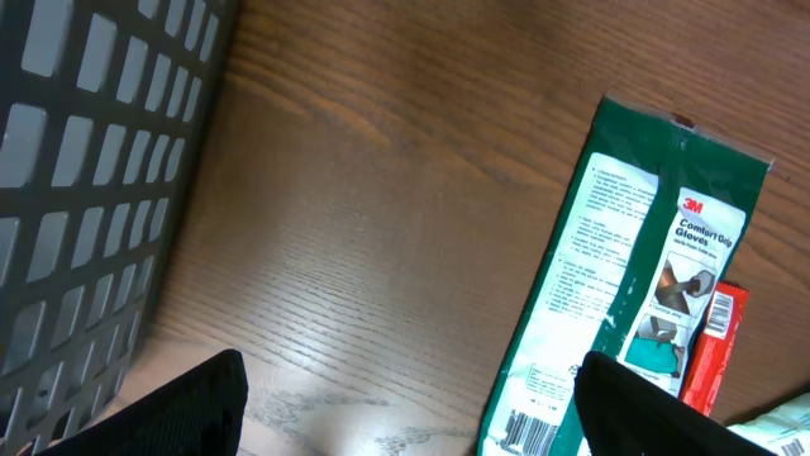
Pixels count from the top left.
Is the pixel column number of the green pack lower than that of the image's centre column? no
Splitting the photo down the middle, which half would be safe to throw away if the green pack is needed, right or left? left
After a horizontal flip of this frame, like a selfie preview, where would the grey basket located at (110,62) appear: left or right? right
